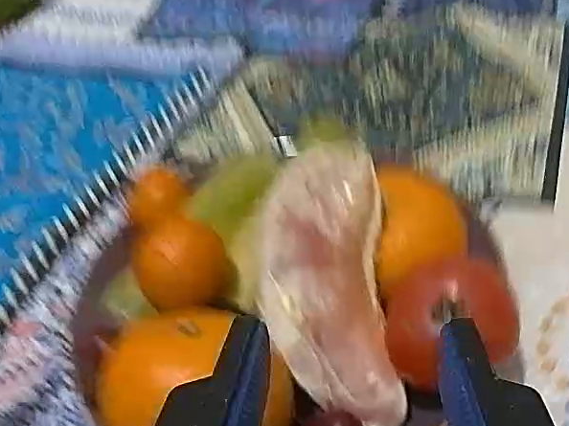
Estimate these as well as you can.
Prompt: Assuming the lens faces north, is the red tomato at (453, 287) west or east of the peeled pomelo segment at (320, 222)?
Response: east

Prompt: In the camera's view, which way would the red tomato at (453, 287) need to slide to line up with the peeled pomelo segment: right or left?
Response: left

